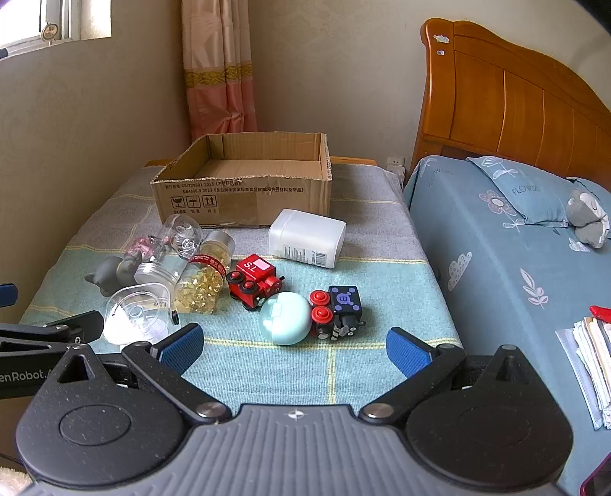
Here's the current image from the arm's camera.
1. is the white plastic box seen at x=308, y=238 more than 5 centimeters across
Yes.
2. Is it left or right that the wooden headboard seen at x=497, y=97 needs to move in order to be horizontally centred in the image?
Left.
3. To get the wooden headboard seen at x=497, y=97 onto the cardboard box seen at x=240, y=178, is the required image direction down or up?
Down.
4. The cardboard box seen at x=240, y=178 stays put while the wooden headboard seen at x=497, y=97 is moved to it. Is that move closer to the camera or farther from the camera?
Closer.
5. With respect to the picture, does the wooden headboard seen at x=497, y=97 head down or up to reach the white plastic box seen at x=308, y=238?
Down.
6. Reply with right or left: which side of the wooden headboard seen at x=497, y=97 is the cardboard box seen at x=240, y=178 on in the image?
Left.
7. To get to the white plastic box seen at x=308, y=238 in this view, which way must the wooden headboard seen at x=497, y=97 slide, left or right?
Left.
